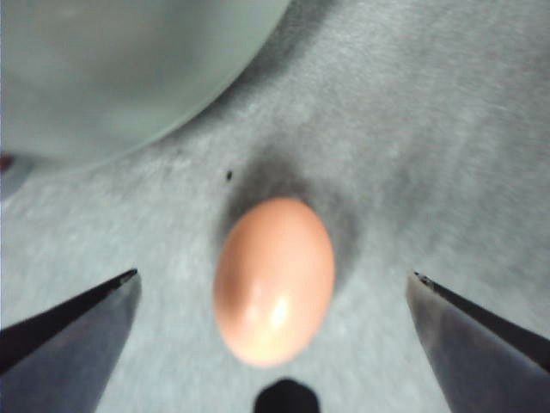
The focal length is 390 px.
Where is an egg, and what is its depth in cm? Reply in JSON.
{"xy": [272, 280], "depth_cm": 12.8}
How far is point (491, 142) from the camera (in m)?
0.151
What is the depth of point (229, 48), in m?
0.119
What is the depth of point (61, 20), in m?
0.081
